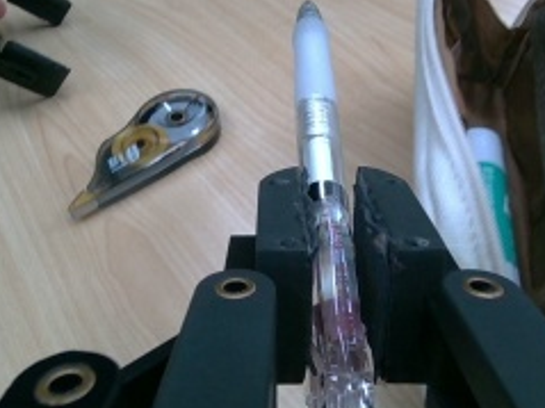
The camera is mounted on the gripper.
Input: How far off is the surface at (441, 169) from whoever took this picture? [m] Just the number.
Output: 0.131
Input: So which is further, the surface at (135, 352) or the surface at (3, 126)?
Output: surface at (3, 126)
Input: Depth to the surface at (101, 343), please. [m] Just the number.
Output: 0.212
